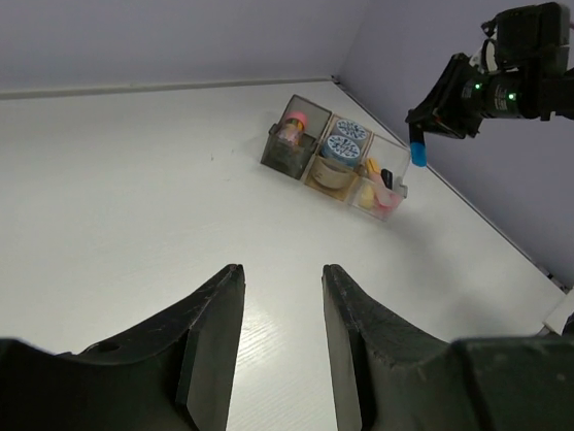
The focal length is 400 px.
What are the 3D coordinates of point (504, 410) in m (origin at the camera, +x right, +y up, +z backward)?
(0.016, -0.015, -0.029)

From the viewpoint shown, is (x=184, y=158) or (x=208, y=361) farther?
(x=184, y=158)

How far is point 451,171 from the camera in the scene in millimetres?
886

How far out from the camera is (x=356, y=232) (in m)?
0.636

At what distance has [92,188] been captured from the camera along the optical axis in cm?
52.1

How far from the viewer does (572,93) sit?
0.413 metres

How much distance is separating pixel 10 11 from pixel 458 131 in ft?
2.044

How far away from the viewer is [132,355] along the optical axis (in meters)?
0.067

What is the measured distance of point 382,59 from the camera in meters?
0.948

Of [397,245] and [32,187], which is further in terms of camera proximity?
[397,245]

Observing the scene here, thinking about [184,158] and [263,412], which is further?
[184,158]

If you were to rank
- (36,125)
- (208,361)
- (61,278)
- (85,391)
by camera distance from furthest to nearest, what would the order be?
(36,125) > (61,278) > (208,361) > (85,391)

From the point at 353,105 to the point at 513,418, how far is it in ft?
3.161

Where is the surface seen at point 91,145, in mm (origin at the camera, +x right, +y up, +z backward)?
(-274, 97, -571)

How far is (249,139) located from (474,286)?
1.481 feet

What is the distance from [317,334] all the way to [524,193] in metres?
0.555

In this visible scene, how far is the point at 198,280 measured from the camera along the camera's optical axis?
1.573 feet

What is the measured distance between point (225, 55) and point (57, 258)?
20.71 inches

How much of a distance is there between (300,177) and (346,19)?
47.6 cm

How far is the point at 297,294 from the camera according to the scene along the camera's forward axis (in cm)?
51.4

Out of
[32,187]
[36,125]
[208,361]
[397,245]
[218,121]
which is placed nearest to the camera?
[208,361]

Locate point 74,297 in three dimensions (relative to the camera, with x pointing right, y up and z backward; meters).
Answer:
(-0.219, -0.084, -0.416)

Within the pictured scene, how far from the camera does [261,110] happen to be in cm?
79.3
